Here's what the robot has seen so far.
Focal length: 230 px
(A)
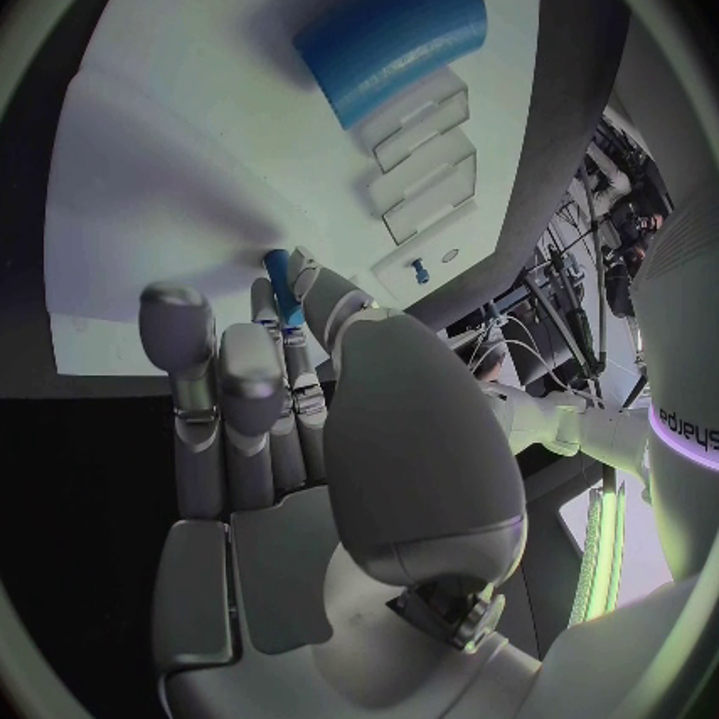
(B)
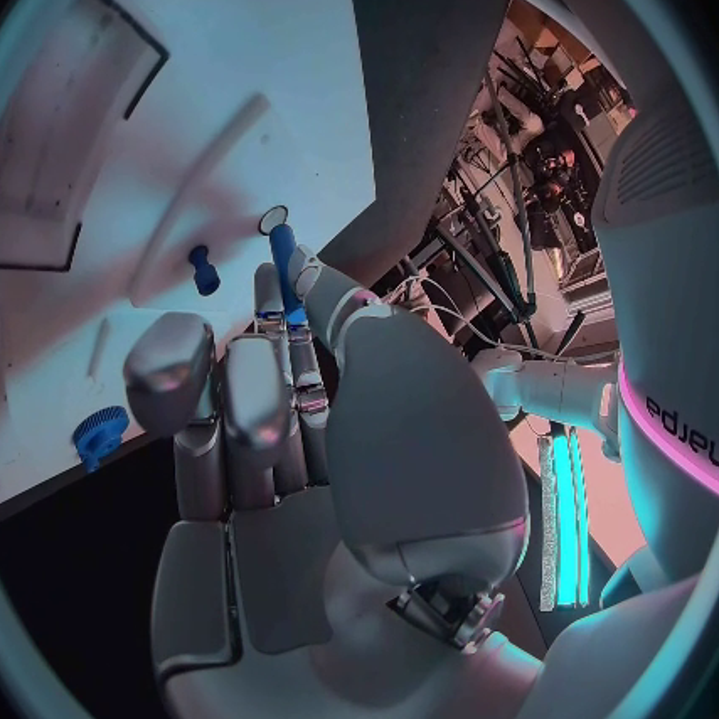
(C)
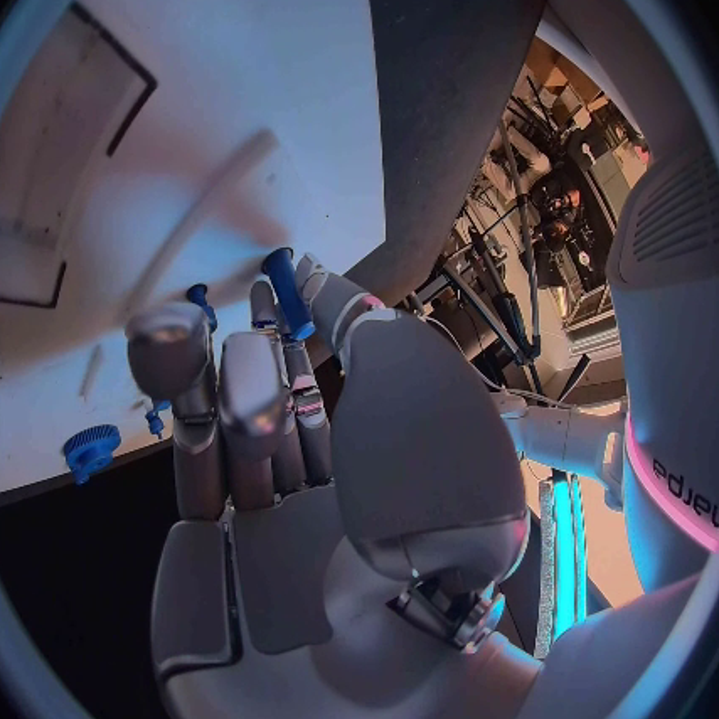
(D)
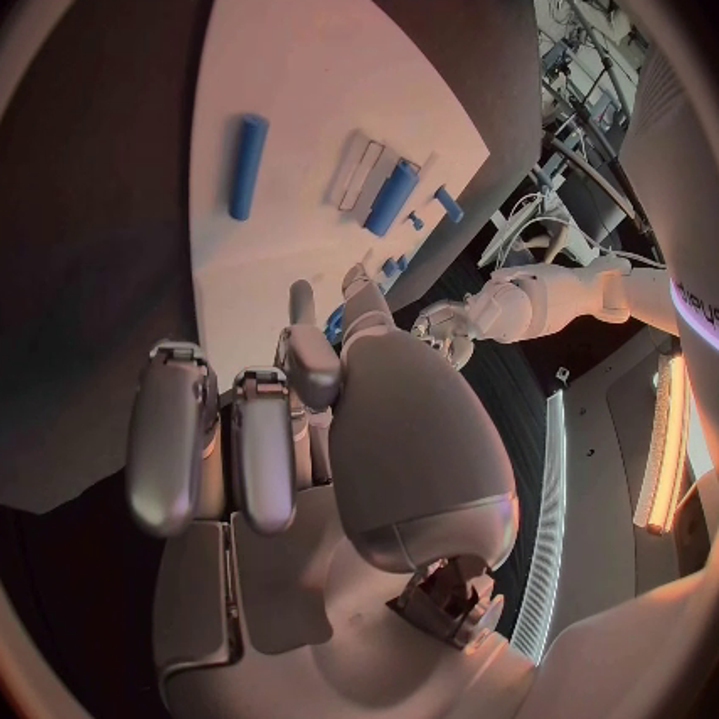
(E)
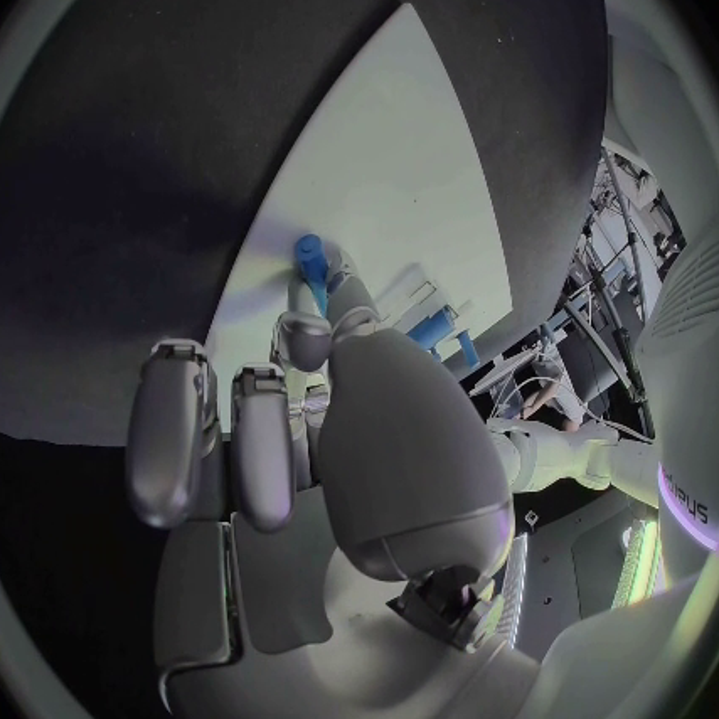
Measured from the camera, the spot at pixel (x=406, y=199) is 4.3 inches away.
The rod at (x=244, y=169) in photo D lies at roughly 3.6 inches from the camera.
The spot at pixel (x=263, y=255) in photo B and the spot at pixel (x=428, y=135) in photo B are 7.2 inches apart.
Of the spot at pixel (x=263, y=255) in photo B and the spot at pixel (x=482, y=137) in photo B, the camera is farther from the spot at pixel (x=482, y=137) in photo B.
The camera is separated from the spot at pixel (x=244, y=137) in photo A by 2.7 inches.
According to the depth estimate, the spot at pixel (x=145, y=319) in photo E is 3.9 inches from the camera.
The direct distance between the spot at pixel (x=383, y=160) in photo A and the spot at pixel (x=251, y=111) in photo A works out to 2.6 inches.
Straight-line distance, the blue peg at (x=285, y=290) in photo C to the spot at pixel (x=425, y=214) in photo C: 7.7 inches.
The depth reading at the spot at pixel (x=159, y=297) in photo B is 4.0 inches.
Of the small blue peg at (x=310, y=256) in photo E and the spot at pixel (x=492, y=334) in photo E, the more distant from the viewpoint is the spot at pixel (x=492, y=334) in photo E.
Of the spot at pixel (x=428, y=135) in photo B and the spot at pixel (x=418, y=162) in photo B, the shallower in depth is the spot at pixel (x=428, y=135) in photo B.
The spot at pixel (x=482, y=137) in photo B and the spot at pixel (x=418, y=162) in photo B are 98.5 inches apart.
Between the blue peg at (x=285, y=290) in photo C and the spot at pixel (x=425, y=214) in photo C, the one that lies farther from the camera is the spot at pixel (x=425, y=214) in photo C.
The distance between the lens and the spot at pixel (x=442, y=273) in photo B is 58.5 inches.
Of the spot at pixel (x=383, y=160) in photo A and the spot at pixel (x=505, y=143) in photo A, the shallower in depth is the spot at pixel (x=383, y=160) in photo A.
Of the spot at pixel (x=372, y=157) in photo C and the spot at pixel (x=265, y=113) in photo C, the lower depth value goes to the spot at pixel (x=265, y=113) in photo C.
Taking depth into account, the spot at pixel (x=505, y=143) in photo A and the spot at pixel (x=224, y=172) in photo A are 7.5 inches apart.
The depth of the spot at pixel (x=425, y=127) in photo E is 3.1 inches.
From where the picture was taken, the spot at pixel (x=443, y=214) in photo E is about 4.9 inches away.
